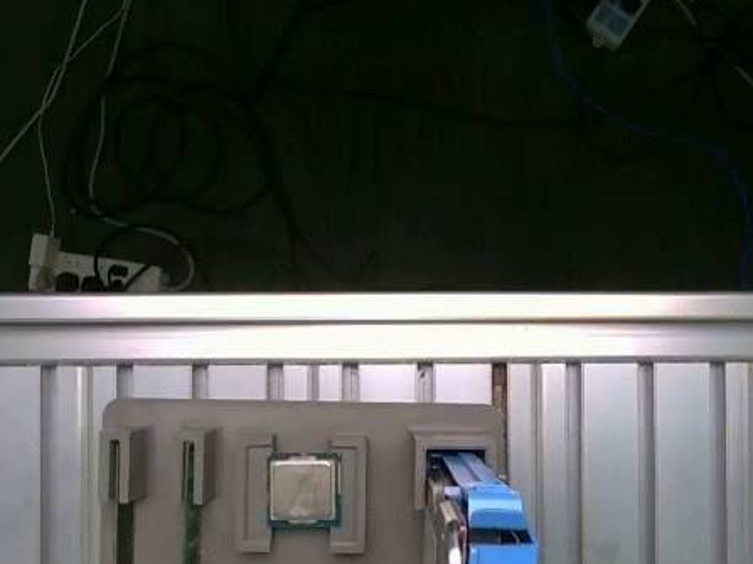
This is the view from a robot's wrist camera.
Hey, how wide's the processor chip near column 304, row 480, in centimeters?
Around 3.3 cm, I'd say.
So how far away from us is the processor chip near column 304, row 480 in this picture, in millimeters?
Maybe 330 mm.
